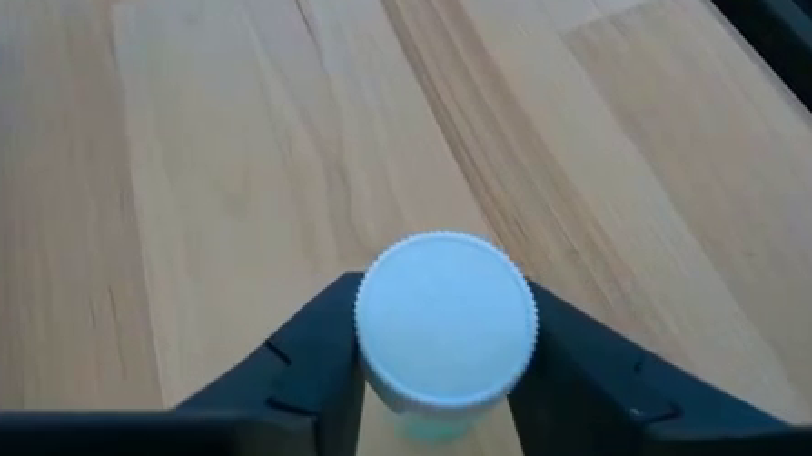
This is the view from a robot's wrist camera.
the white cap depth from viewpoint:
8.5 cm
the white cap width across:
2.5 cm
